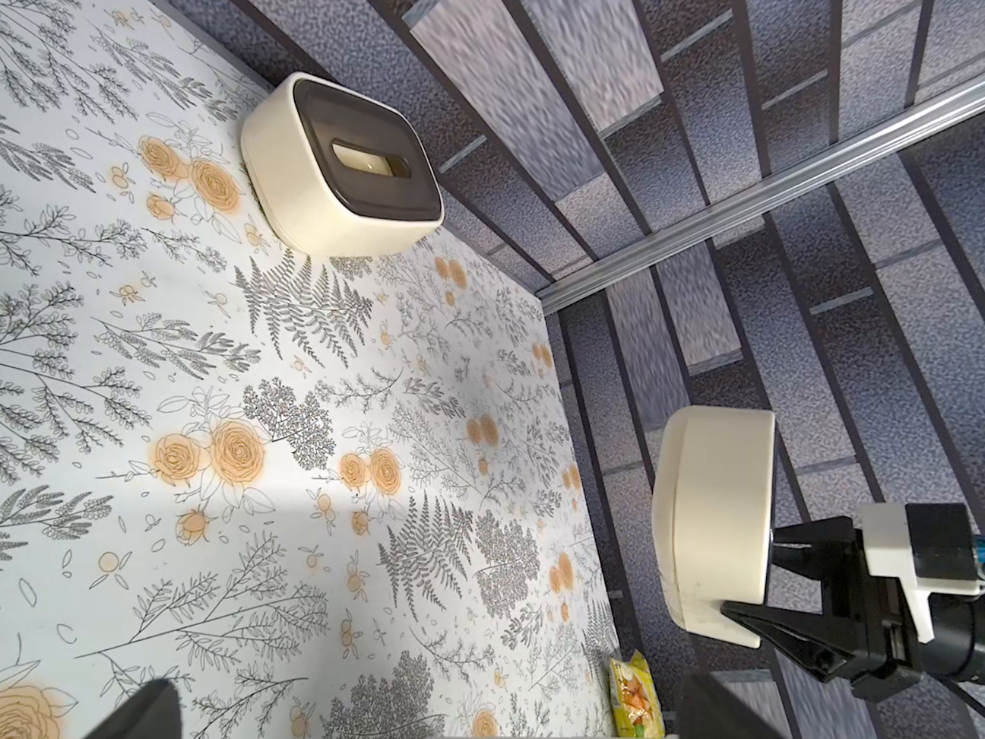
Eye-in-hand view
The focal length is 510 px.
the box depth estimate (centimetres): 34.4
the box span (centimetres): 16.7
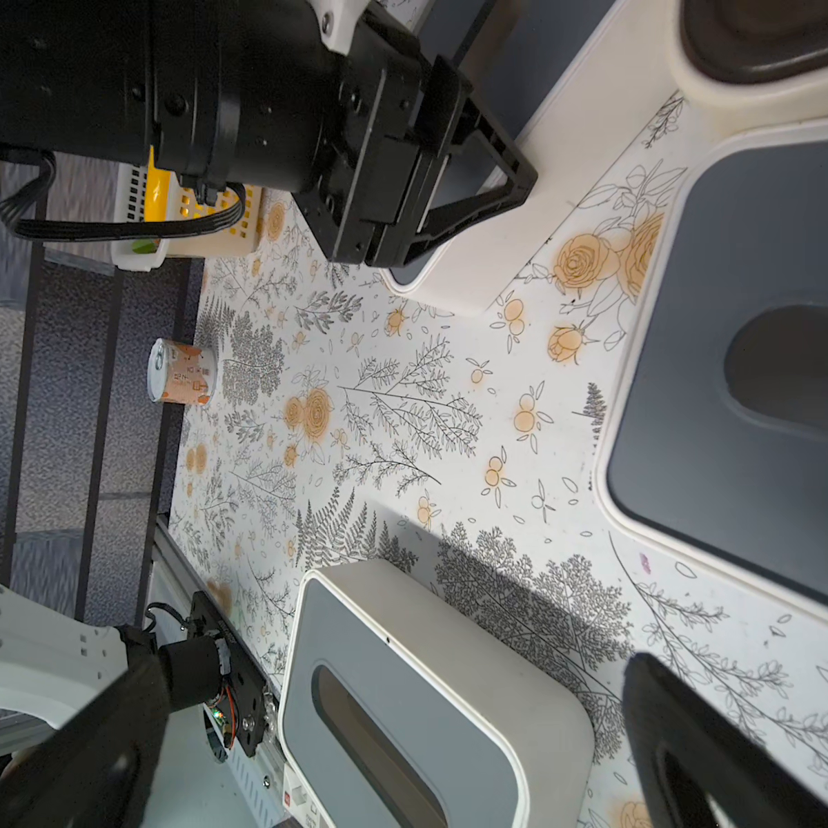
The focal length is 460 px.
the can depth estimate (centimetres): 57.4
